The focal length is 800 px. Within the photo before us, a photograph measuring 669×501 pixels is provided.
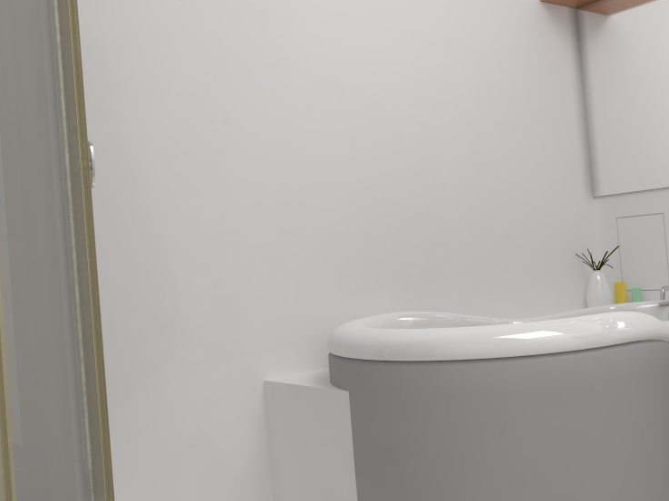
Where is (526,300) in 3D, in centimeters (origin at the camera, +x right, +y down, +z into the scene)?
(81, 21, 336)

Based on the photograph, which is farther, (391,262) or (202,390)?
(391,262)

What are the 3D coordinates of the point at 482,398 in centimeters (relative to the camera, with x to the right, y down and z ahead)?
(36, 36, 196)

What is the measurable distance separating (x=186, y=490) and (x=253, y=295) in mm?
617

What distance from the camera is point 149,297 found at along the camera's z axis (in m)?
2.38

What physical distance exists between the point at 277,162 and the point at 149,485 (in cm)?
107

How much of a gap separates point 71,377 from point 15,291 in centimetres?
32

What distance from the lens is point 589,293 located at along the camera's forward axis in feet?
11.5

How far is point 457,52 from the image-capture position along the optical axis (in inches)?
126

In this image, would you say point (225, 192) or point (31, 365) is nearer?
point (31, 365)

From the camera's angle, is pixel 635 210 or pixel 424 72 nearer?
pixel 424 72

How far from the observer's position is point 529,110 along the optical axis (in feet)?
11.3

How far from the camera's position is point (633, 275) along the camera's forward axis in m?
3.55

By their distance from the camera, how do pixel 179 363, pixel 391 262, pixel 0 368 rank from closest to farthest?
pixel 0 368 < pixel 179 363 < pixel 391 262

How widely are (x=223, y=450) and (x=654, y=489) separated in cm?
125

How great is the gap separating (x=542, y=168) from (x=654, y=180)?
1.59 ft

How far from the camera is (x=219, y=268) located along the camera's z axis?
252 cm

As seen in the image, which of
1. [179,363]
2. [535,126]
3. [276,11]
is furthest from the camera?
[535,126]

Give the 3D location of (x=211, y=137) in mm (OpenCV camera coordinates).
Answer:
(-383, -355, 2529)

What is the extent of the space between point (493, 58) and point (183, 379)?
1.86m

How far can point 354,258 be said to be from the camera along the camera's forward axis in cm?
283

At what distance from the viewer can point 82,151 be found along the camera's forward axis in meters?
1.76

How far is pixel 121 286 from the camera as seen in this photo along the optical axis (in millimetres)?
2332
